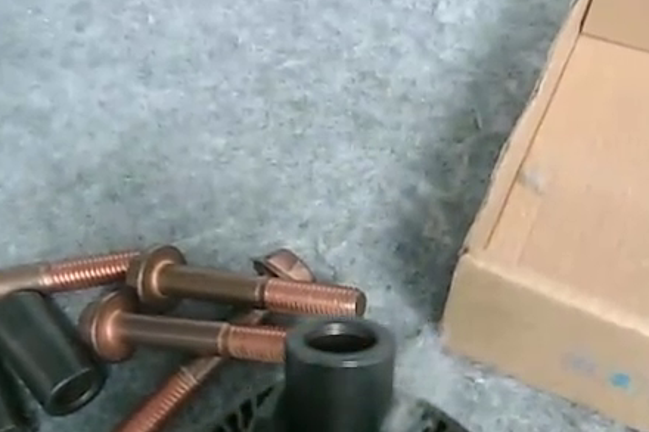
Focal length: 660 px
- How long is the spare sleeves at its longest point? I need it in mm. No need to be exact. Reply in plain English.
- The longest visible dimension of the spare sleeves is 39 mm.
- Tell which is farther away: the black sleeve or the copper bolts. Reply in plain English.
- Of the black sleeve and the copper bolts, the one farther from the camera is the copper bolts.
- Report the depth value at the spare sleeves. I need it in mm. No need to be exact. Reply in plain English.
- From the viewpoint of this photo, the spare sleeves is 182 mm away.
